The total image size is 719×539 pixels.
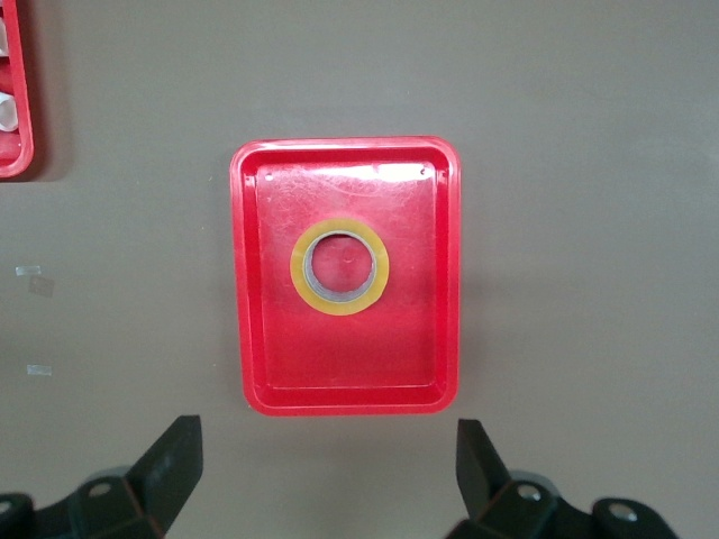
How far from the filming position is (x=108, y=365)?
562mm

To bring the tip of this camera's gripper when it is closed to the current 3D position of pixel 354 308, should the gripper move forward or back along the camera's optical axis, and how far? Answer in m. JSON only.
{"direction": "forward", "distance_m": 0.332}

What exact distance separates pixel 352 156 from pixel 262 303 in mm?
212

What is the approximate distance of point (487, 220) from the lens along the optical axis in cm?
53.1

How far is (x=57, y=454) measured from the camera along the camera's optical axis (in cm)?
58.0

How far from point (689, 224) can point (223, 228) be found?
574 mm

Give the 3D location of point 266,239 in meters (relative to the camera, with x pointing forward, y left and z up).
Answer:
(0.537, 0.118, 0.039)

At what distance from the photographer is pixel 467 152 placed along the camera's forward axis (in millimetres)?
520

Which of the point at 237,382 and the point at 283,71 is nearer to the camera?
the point at 283,71

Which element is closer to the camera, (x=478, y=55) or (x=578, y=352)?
(x=478, y=55)

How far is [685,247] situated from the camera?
53.3 centimetres

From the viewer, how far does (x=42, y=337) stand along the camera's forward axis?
1.829ft

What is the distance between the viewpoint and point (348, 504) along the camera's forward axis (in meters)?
0.586

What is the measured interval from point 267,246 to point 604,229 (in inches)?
16.36

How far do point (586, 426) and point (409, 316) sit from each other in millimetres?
279

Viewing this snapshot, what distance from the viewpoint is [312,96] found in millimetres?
512

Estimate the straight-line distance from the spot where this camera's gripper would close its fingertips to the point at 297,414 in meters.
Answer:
0.399

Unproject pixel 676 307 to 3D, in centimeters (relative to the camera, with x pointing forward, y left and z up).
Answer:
(54.4, -39.7, -4.5)

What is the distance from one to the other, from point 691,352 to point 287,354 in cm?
51.8

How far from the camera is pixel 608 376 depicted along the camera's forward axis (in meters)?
0.558

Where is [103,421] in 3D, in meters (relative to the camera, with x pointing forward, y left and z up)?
(0.573, 0.344, -0.200)

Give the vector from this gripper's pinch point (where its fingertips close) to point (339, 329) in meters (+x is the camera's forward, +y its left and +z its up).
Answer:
(0.388, 0.018, -0.014)

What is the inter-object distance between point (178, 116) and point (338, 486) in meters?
0.516

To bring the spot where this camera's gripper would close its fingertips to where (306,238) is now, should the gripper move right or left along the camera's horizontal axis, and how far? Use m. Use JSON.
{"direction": "left", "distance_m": 0.052}
